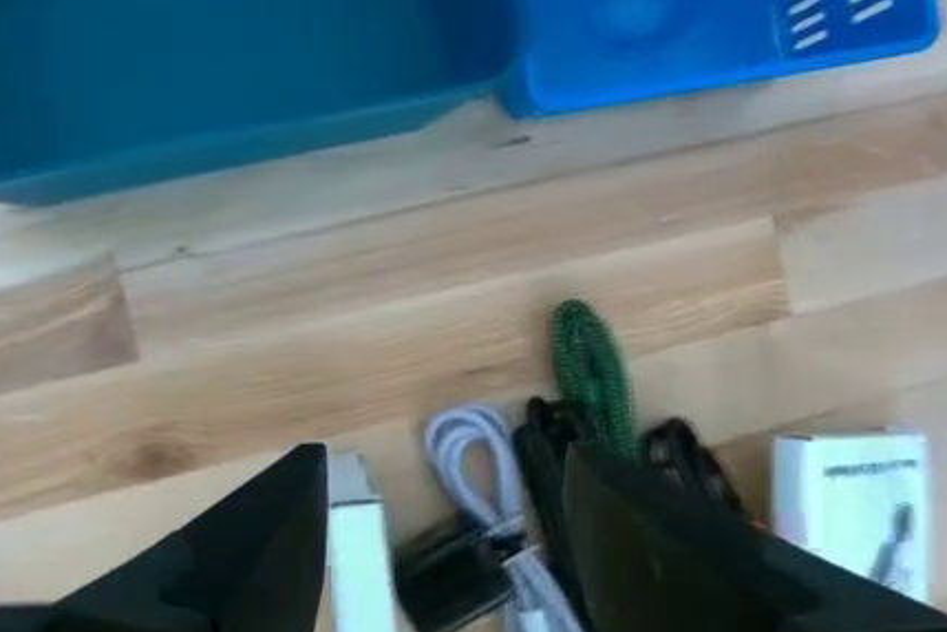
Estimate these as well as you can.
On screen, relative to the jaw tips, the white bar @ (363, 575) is lower.
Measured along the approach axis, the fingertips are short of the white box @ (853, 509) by 13.8 centimeters.
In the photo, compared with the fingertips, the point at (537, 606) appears lower.
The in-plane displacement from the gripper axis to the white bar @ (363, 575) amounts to 1.7 centimeters left and 6.4 centimeters down.
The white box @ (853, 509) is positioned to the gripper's right.
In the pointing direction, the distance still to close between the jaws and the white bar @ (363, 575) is 6.0 centimeters.
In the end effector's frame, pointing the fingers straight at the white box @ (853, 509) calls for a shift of 16.6 centimeters right and 9.3 centimeters down.
